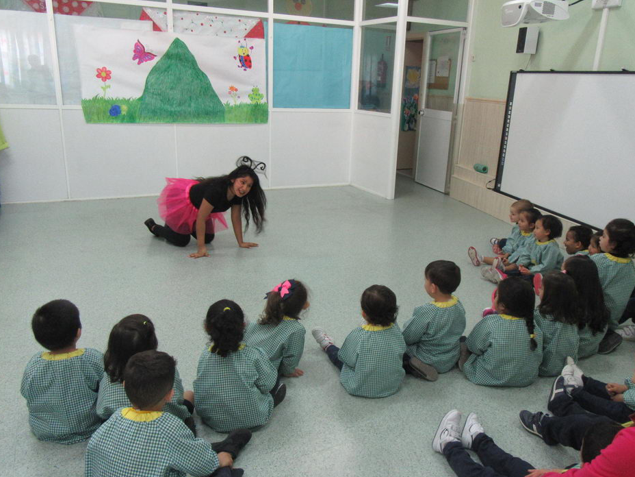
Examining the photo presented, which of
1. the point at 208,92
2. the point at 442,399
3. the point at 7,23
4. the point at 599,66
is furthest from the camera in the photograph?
the point at 208,92

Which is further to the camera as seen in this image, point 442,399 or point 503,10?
point 503,10

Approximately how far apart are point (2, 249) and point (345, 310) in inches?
103

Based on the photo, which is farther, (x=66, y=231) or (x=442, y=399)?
(x=66, y=231)

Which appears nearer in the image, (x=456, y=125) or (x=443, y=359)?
(x=443, y=359)

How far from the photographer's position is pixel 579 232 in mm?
3136

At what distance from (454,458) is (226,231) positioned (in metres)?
3.14

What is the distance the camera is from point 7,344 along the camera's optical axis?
8.24 feet

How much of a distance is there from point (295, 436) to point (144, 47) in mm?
4499

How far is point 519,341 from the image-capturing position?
7.05ft

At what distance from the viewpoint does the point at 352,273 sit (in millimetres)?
3552

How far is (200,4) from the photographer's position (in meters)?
5.29

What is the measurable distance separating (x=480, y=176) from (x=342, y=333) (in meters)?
3.42

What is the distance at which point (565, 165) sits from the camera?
4195 mm

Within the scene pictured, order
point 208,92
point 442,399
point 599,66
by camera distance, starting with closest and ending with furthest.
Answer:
point 442,399, point 599,66, point 208,92

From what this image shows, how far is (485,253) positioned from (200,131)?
3.28 metres

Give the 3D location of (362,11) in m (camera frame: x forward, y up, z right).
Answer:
(5.87, 2.58, 0.51)

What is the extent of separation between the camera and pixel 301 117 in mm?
6013

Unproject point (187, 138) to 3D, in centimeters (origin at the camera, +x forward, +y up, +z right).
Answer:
(556, 108, -139)

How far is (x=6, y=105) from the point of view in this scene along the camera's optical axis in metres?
4.86

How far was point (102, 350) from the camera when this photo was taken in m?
2.52

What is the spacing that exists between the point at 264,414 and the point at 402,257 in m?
2.23

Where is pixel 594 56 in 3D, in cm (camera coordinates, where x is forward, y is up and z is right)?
(399, 143, 218)
